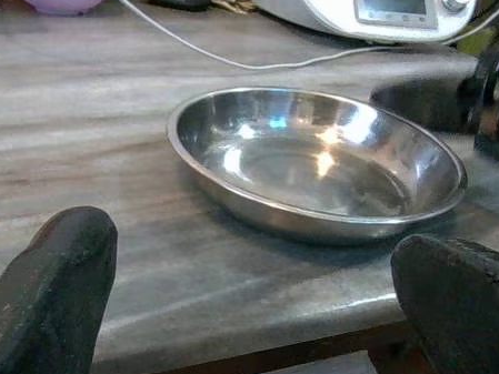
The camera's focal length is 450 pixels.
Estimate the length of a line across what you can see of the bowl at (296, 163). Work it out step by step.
Actual span ≈ 13.9 cm
Opposite edges: (169, 138), (463, 196)
Span in pixels = √((463 − 169)² + (196 − 138)²) = 300 px
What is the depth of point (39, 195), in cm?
21.9
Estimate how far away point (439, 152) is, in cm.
24.5
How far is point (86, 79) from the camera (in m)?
0.364
